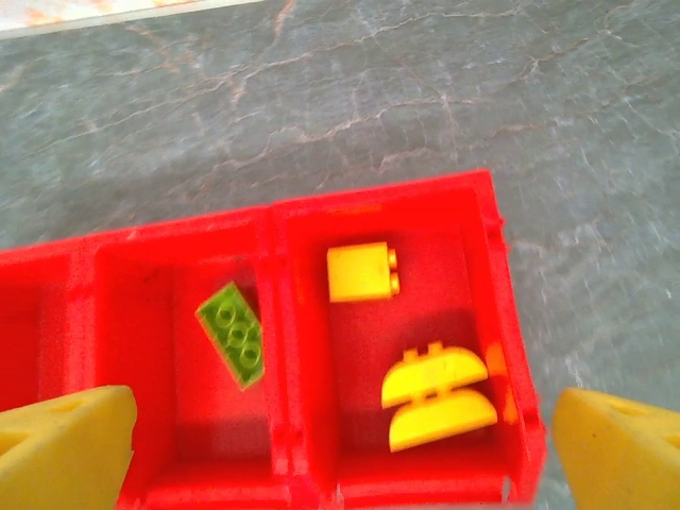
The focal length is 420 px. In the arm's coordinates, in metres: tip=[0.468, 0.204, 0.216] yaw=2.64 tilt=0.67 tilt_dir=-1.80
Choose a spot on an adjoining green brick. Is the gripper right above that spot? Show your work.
Adjoining green brick: pixel (230, 323)
Spot straight below the gripper: (402, 360)
Error right in the image ≈ -0.116 m
Error up in the image ≈ 0.023 m
Image right, in the arm's axes = (cos(yaw), sin(yaw)) = (cos(2.64), sin(2.64)) = (-0.877, 0.481)
Image up, in the arm's axes = (-sin(yaw), cos(yaw)) = (-0.481, -0.877)
Move = error right × image right + error up × image up = -0.116 × (-0.877, 0.481) + 0.023 × (-0.481, -0.877) = (0.091, -0.076) m
Goal = tip + move = (0.468, 0.204) + (0.091, -0.076) = (0.559, 0.128) m
Distance to move = √(0.091² + (-0.076)²) = 0.119 m
Lined up (within 0.02 m)? 0.119 ≥ 0.02, so no
